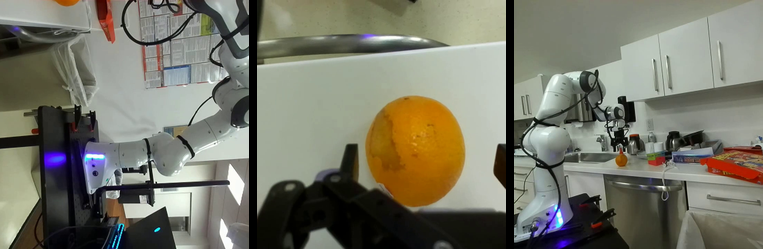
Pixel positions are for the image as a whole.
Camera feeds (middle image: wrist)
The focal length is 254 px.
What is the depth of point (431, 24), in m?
1.079
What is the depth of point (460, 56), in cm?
24.9
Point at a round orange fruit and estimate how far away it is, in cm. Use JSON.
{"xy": [415, 150], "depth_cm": 17.9}
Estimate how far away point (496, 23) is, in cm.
107.9
